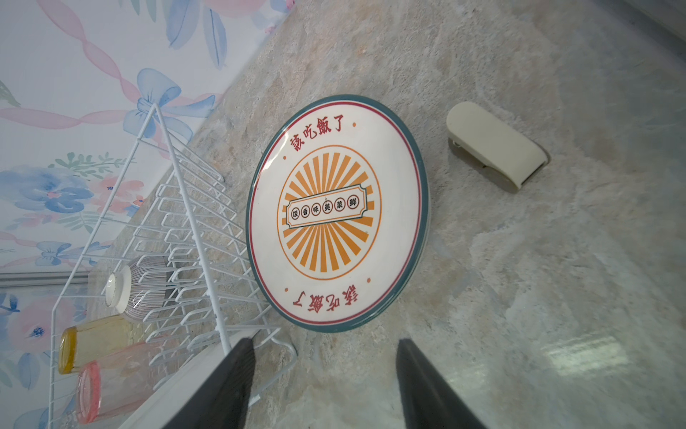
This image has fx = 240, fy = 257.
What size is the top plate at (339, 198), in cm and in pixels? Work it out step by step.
Physical size ~ 19.5 cm
Edges: (324, 331), (350, 95)
Size in pixels = sqrt((350 - 324)**2 + (331 - 95)**2) = 237 px
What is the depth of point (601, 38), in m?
0.159
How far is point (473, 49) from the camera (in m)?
0.203
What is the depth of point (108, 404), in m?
0.283
